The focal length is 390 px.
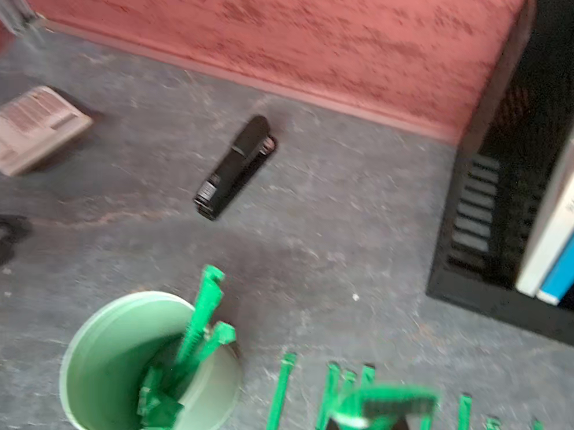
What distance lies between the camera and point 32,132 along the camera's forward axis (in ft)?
2.071

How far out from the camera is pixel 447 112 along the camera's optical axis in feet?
1.946

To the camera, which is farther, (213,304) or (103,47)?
(103,47)

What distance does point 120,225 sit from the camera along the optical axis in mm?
583

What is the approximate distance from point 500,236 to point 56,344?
1.891 feet

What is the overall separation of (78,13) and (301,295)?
0.616 metres

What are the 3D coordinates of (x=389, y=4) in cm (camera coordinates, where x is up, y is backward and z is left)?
(26.0, -49.3, -13.7)

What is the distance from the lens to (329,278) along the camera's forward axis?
1.714 feet

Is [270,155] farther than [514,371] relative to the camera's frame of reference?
Yes

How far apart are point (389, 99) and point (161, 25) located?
1.304ft

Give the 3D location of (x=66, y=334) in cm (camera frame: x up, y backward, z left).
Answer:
(-12.8, -52.3, 24.5)

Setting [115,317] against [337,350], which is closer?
[115,317]

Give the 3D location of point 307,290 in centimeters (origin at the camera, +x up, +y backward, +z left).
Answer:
(-9.1, -51.8, -3.1)

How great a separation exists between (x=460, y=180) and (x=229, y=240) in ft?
1.048

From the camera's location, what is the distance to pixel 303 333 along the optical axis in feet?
1.621

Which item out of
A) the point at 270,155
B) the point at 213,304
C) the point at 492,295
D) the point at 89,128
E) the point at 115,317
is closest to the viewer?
the point at 213,304

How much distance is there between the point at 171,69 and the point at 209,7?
130 millimetres

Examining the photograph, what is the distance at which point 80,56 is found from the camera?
0.736 metres

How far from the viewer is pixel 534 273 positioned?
368mm

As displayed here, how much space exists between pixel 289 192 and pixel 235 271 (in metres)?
0.131

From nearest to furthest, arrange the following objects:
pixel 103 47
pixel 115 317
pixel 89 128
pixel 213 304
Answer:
pixel 213 304
pixel 115 317
pixel 89 128
pixel 103 47

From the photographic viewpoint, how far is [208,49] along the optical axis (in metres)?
0.710

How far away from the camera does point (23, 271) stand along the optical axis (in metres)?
0.564
